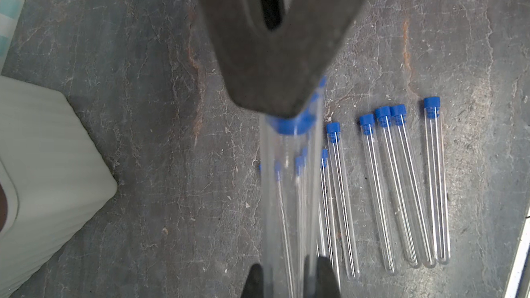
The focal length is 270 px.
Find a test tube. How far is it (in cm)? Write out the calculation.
Pixel: (433, 122)
Edges: (431, 97), (442, 263)
Size in pixels = sqrt((442 - 431)^2 + (263 - 97)^2) = 166 px
Real size ≈ 16.3 cm
Distance = focal length * real size / size in pixels = 270 * 16.3 / 166 = 26.5 cm
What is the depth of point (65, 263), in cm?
36.0
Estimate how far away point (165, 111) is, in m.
0.35
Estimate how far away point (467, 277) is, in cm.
27.5
